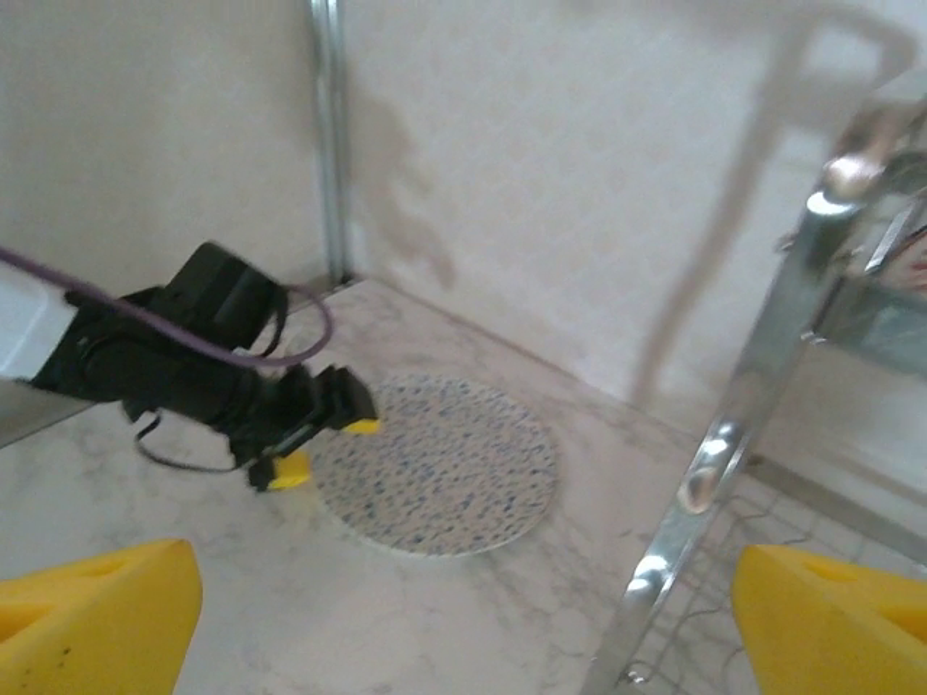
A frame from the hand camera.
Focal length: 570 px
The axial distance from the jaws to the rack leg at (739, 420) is 19.3 cm.
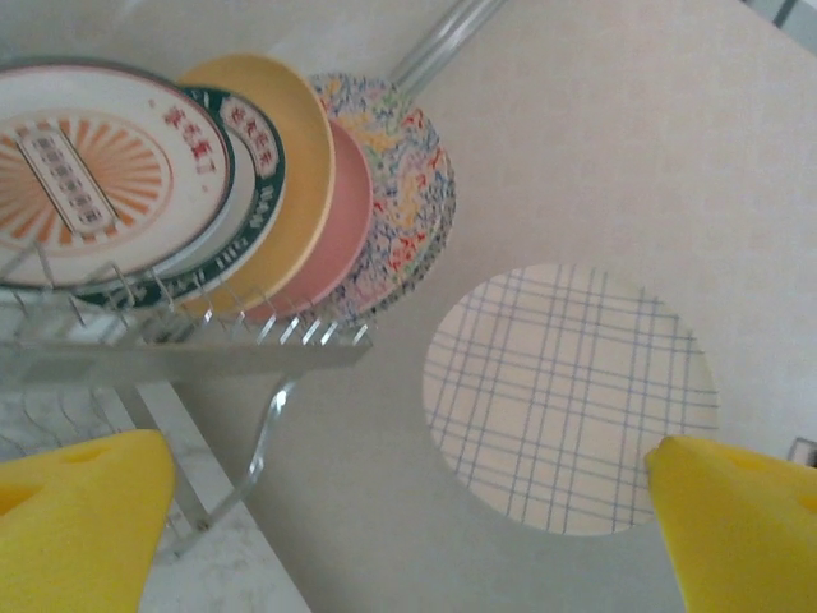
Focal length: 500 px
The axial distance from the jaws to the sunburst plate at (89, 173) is 23.1 cm.
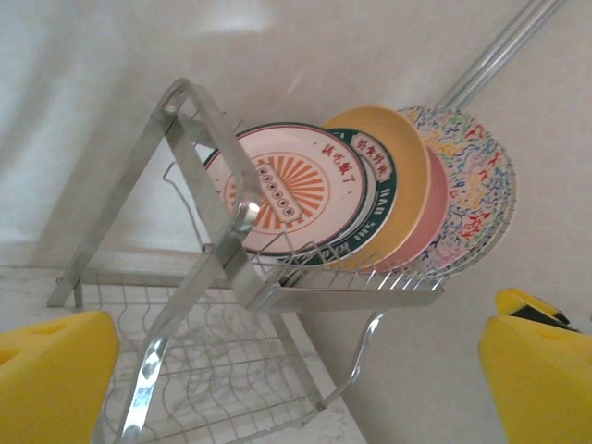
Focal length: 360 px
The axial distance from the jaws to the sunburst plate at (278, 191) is 28.2 cm.
